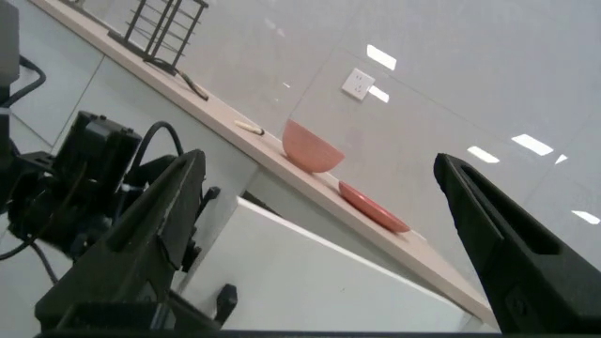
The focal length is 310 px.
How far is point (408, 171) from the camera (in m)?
1.011
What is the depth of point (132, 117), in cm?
58.1
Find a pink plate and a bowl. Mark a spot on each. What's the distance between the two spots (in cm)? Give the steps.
Pink plate: pixel (358, 200), depth ~ 57.0 cm
Bowl: pixel (312, 154), depth ~ 61.3 cm
Offset across the image ~ 12.0 cm
Depth offset = 61.3 - 57.0 = 4.3 cm
Straight-line distance = sqrt(offset across the image**2 + depth offset**2) = sqrt(12.0**2 + 4.3**2) = 12.7 cm
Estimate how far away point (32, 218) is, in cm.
25.8
